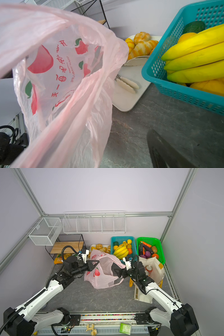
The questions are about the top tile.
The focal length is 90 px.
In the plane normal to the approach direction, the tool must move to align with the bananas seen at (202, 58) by 0.21 m to the right and 0.04 m up.
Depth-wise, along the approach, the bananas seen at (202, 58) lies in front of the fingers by 0.14 m.
